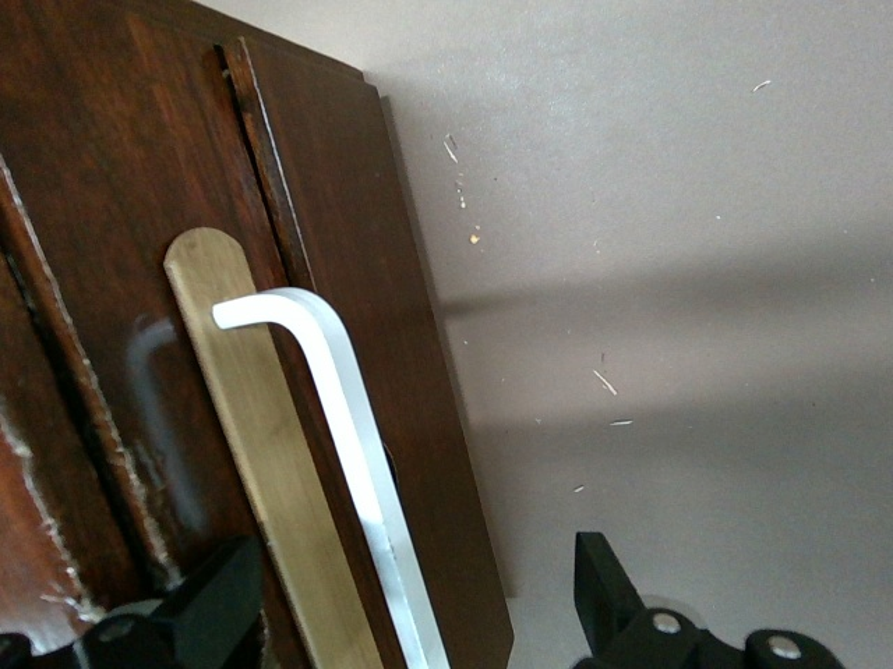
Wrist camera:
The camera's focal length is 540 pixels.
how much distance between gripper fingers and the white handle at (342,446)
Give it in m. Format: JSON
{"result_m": 0.044}
